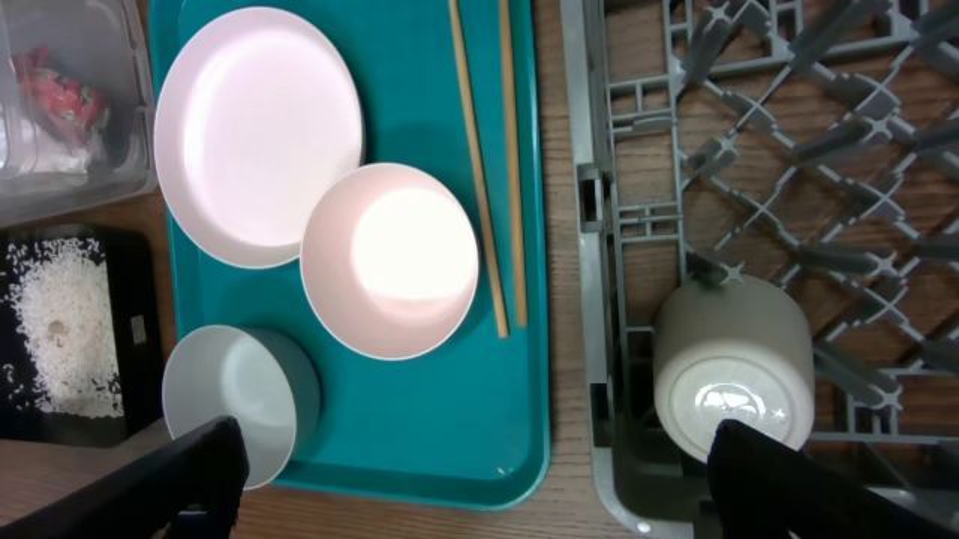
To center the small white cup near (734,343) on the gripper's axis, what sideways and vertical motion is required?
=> right 3.9 inches; down 1.2 inches
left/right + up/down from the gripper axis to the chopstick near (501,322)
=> right 0.6 inches; down 3.7 inches
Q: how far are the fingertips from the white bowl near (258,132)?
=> roughly 13.5 inches
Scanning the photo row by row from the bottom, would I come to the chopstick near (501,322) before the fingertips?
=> no
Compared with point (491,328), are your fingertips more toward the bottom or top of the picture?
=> bottom
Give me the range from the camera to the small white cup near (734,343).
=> roughly 7.2 inches
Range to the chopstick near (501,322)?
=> roughly 12.5 inches
